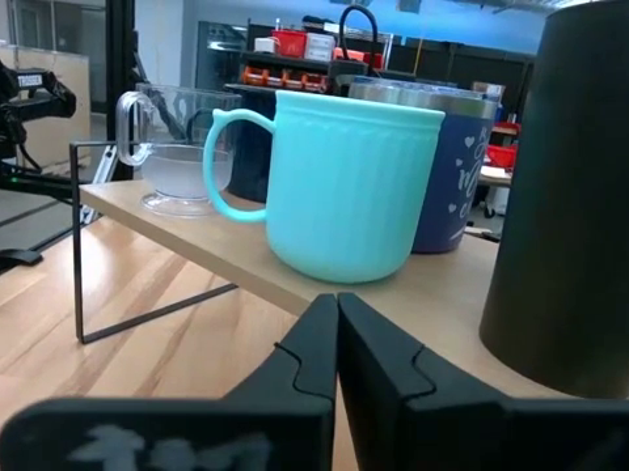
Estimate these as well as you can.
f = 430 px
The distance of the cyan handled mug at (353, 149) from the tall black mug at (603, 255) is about 0.101 m.
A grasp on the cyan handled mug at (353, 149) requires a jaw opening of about 0.114 m.
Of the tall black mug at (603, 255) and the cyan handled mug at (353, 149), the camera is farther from the cyan handled mug.
